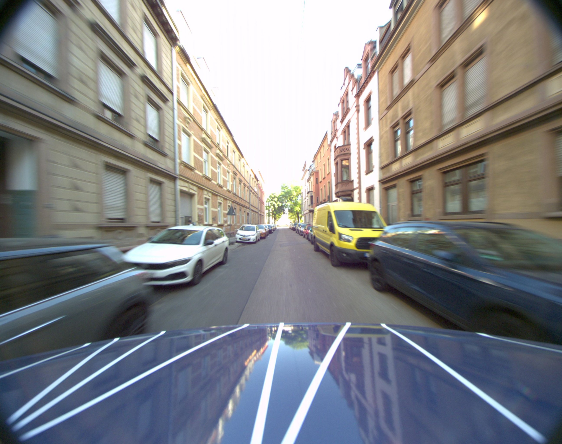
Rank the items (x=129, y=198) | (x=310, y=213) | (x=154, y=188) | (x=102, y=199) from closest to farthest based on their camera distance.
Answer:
(x=102, y=199) < (x=129, y=198) < (x=154, y=188) < (x=310, y=213)

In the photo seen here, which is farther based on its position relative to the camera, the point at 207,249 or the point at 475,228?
the point at 475,228

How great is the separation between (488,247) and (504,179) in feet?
16.4

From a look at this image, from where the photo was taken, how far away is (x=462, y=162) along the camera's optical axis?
6953mm

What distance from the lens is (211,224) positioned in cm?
1569

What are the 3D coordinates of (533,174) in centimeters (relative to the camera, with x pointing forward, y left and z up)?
(498, -635, 126)

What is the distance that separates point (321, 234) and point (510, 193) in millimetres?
5755

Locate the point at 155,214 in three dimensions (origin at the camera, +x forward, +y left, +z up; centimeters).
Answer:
(905, 583, 47)

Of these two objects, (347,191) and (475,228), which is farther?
(347,191)

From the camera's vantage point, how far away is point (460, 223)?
7.03 meters

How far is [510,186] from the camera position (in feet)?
18.1

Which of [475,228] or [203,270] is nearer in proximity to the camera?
[203,270]

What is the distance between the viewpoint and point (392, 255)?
151 inches

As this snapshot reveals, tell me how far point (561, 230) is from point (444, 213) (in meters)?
3.54

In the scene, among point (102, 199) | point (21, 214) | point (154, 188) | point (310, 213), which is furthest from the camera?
point (310, 213)

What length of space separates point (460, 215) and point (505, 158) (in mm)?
2366

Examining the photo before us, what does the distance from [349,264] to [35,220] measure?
7968 millimetres

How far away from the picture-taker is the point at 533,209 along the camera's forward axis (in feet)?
16.5

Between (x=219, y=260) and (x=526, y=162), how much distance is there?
931cm

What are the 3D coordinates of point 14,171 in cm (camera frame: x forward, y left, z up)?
(455, 618, 121)

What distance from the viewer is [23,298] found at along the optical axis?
1522mm

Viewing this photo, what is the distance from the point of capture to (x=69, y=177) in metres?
5.30

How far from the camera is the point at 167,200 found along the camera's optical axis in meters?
9.78
